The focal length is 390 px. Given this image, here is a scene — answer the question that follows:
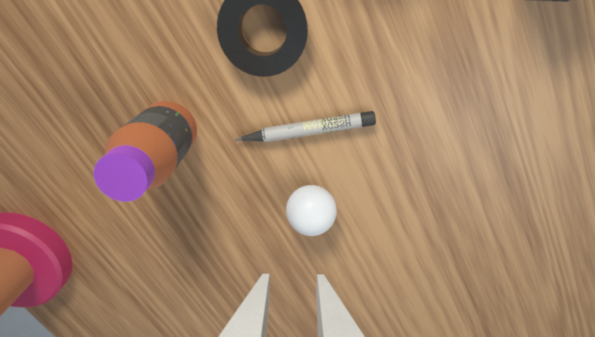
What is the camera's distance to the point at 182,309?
0.380 metres

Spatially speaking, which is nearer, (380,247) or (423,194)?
(423,194)

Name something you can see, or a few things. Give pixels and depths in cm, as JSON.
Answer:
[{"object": "pen", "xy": [312, 127], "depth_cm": 29.3}, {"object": "bottle", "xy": [145, 151], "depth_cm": 23.1}, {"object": "ball", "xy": [311, 210], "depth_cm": 29.2}]

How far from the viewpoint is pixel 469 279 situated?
36.3 cm

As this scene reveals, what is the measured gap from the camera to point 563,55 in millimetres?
281

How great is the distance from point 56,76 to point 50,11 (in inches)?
1.76

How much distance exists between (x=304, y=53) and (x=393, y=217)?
156 mm

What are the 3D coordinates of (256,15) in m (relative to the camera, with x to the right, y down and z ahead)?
(-0.028, -0.106, 0.272)

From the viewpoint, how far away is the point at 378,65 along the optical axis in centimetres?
28.5

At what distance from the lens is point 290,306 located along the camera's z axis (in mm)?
378

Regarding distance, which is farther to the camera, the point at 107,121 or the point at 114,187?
the point at 107,121

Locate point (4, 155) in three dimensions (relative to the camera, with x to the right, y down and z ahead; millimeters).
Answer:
(-235, -10, 316)

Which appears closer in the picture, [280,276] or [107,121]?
[107,121]

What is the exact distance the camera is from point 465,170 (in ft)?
1.044

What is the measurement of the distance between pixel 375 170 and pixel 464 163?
71mm

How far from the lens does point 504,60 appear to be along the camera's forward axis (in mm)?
283

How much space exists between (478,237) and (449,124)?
4.37 inches

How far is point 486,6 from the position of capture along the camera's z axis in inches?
10.57
